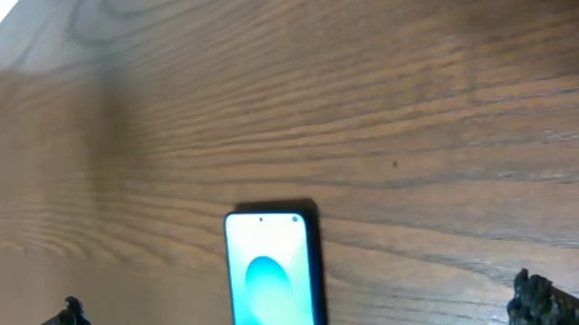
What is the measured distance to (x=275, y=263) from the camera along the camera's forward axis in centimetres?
25.0

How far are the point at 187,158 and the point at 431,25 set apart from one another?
203 millimetres

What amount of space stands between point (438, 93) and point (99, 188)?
35.9 cm

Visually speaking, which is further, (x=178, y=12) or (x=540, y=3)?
(x=178, y=12)

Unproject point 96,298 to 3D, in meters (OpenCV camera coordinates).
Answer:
(-0.207, 0.146, 0.442)

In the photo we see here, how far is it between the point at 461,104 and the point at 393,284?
0.092 metres

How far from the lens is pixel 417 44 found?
0.651 feet

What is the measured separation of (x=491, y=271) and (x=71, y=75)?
462mm

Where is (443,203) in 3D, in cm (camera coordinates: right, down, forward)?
(7.0, 1.9, 19.0)

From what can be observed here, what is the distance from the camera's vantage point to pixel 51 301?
537 mm

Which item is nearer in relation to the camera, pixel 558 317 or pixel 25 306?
pixel 558 317

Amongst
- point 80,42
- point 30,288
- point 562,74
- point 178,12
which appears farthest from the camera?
point 30,288

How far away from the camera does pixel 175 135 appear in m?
0.334

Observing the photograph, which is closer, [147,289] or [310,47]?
[310,47]

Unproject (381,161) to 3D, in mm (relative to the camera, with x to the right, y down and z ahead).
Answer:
(46, 0, 212)

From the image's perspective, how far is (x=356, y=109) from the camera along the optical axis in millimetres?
221

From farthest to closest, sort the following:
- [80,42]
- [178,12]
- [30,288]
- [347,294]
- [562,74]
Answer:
[30,288] → [80,42] → [178,12] → [347,294] → [562,74]

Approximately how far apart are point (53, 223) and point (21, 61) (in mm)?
239

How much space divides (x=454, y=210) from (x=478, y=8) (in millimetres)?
87

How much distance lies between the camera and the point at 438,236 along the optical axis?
19.2 cm

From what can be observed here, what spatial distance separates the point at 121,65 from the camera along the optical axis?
1.285 ft

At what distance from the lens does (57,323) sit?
8.3 centimetres

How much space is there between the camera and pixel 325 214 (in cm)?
23.6
